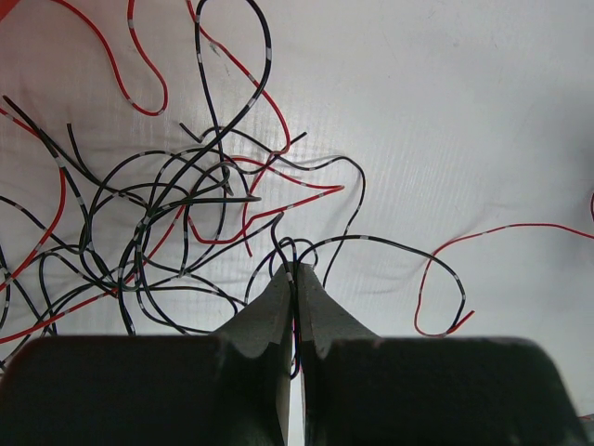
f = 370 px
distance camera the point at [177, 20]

0.151 metres or so.

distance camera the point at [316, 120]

0.185 metres or so.

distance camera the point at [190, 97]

0.162 metres or so.

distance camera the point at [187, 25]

0.153 metres or so.

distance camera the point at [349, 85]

0.186 metres or so.

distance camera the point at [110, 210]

0.164 metres or so.

